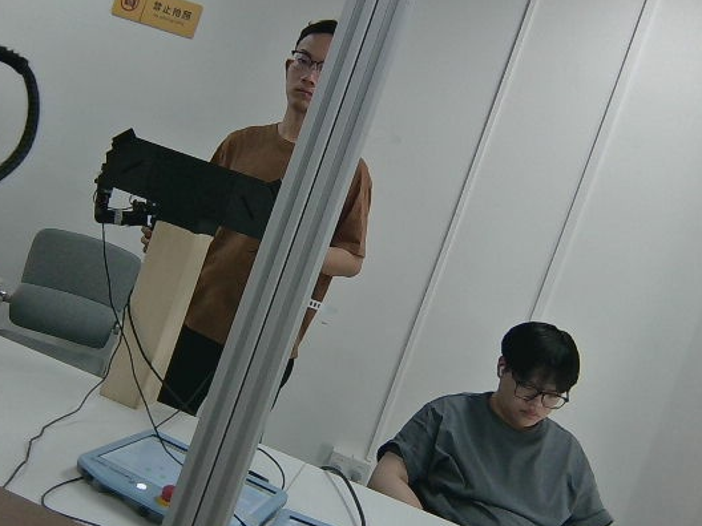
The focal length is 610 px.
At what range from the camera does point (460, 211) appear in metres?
2.479

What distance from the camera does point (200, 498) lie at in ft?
2.018

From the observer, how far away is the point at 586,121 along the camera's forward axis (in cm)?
243.6

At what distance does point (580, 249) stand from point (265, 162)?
1.352m

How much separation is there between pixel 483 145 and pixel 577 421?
3.795ft

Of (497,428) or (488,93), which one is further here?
(488,93)

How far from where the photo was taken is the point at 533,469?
1566 mm

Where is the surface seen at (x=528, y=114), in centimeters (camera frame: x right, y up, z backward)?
(70.9, 59.3, -246.3)

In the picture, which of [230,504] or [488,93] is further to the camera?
[488,93]

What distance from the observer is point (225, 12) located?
2.629m

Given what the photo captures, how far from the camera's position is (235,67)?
2624mm

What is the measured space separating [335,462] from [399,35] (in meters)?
2.184

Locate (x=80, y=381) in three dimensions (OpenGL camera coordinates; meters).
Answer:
(-0.590, -0.260, -1.336)

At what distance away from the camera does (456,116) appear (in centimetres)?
249.5

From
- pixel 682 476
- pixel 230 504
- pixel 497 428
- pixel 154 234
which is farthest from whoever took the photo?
pixel 682 476

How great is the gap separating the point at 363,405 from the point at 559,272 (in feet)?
3.118

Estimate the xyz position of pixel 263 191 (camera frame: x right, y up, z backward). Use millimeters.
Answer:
(-179, 146, -1259)

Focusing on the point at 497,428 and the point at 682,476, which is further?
the point at 682,476

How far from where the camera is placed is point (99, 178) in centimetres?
131.8

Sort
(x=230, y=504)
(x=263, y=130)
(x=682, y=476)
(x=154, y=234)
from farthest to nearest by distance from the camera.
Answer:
(x=682, y=476), (x=263, y=130), (x=154, y=234), (x=230, y=504)

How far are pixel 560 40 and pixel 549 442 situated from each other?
162.3 centimetres

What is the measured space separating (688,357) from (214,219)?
1.986m

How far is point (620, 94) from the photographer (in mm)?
2411
